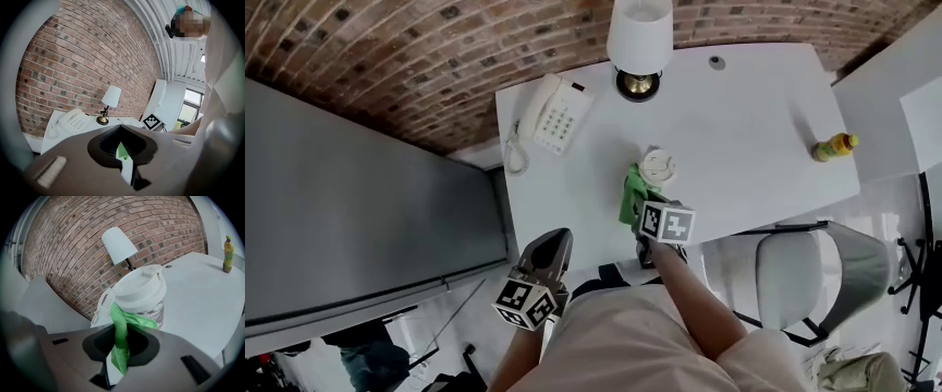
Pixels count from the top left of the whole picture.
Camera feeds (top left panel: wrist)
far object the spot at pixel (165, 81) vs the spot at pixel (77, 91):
the spot at pixel (165, 81)
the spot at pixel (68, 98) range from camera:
38.5 cm
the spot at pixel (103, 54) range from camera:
47.2 cm
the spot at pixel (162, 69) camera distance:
197.1 cm
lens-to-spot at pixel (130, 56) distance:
69.2 cm
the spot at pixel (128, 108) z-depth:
102.9 cm
